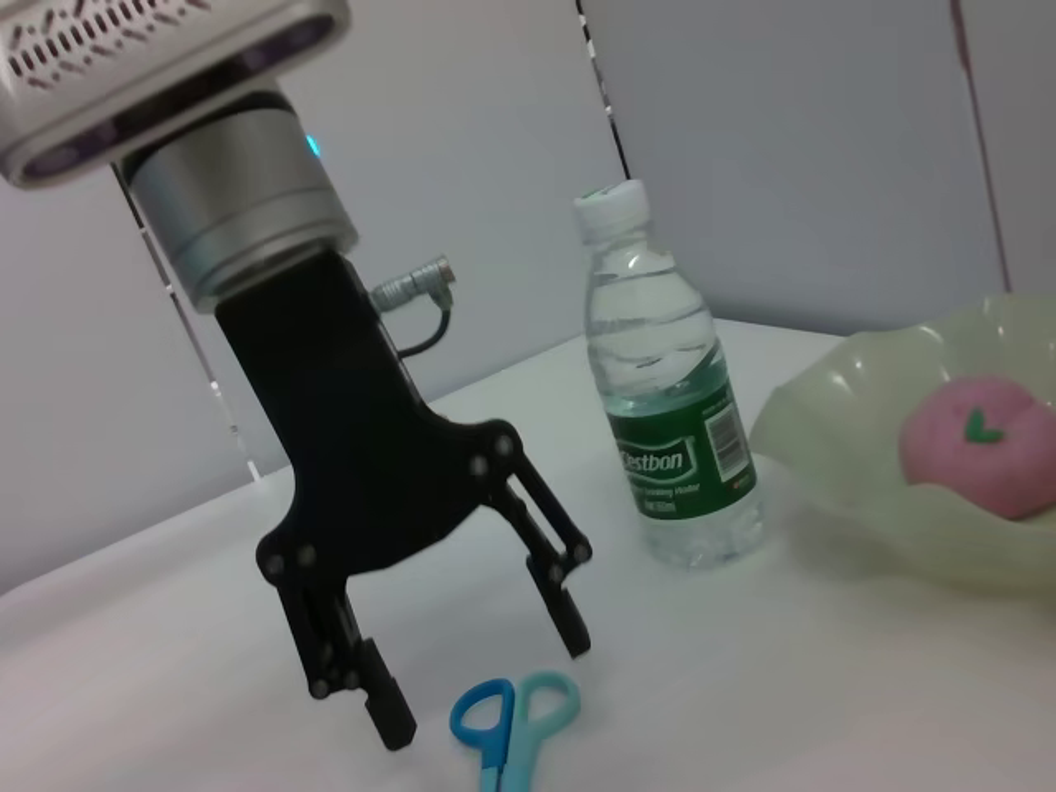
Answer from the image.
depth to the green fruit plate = 48 cm.
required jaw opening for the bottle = 6 cm.
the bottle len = 18 cm.
